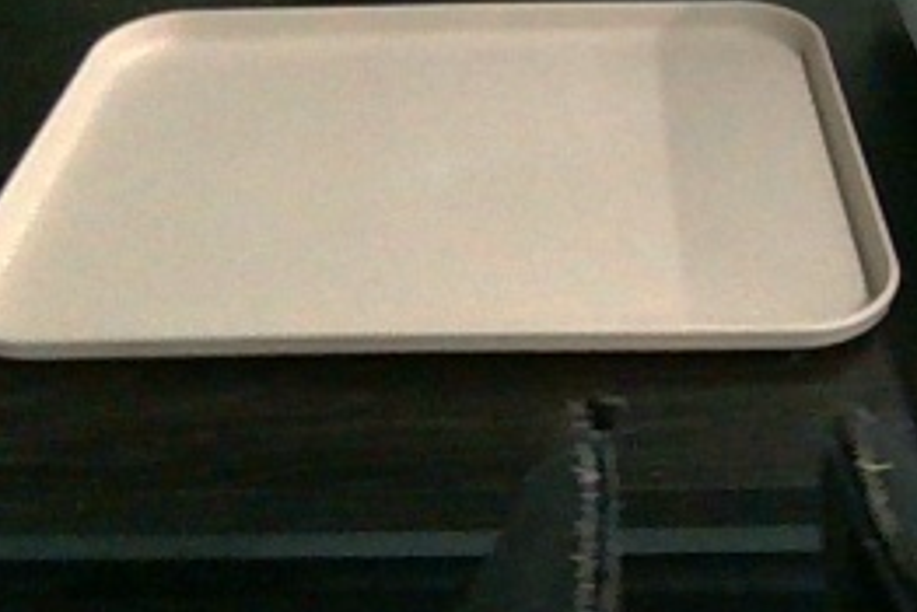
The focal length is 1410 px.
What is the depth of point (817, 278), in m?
0.454
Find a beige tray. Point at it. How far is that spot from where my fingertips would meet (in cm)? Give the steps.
Where the fingertips would meet: at (712, 440), depth ≈ 10.0 cm
Beige tray: at (477, 176), depth ≈ 51.2 cm
Forward = object depth - fingertip depth = 51.2 - 10.0 = 41.2 cm
Right of the fingertips ≈ -4.9 cm
Down from the fingertips ≈ -0.3 cm
Straight-line distance = √(forward² + right² + down²) = √(41.2² + (-4.9)² + (-0.3)²) = 41.5 cm
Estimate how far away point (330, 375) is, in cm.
42.6
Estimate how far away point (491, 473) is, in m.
0.389
